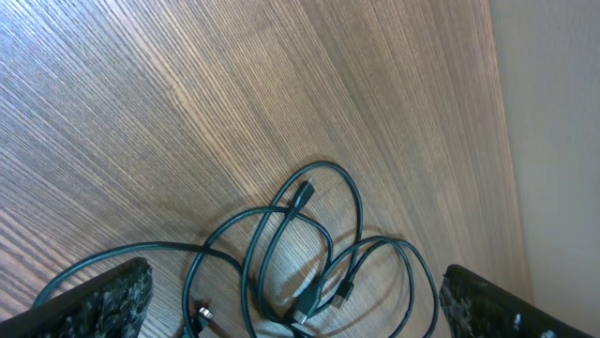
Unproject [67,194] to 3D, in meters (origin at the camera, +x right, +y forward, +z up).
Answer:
(-0.157, 0.202, -0.017)

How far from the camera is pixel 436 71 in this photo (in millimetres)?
358

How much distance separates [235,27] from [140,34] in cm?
6.8

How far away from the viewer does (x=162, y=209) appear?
0.236 metres

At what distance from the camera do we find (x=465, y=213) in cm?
46.5

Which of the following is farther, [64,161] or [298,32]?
[298,32]

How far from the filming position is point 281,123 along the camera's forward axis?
0.889 feet

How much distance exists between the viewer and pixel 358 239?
1.166 feet

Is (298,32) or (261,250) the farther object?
(261,250)

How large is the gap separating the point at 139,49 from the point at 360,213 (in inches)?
10.32

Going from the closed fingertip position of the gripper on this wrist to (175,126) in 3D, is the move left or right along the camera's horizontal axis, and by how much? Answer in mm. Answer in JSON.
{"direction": "left", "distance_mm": 92}

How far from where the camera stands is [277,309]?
0.319 metres

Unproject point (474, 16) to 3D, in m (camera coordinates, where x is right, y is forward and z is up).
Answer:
(0.215, 0.371, 0.189)

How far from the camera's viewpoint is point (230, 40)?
232mm

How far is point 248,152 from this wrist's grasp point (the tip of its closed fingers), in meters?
0.179

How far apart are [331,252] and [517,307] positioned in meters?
0.276

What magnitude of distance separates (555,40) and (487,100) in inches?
3.84

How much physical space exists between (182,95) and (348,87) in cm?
15.6

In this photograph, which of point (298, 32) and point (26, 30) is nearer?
point (26, 30)

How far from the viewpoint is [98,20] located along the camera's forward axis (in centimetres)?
18.9

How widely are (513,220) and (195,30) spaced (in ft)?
2.000

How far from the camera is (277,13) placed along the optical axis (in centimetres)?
24.6

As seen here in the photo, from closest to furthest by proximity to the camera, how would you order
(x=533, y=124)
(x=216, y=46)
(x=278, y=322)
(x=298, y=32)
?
(x=216, y=46) → (x=298, y=32) → (x=278, y=322) → (x=533, y=124)

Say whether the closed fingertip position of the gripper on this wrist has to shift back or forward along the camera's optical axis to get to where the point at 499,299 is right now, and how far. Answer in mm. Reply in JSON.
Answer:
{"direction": "back", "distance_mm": 25}

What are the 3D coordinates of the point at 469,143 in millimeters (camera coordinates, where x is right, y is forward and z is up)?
(238, 427, 38)

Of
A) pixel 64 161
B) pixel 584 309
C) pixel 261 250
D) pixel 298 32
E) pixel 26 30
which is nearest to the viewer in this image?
pixel 26 30

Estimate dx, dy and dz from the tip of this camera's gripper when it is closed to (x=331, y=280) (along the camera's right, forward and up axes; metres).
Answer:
(0.036, 0.254, -0.093)
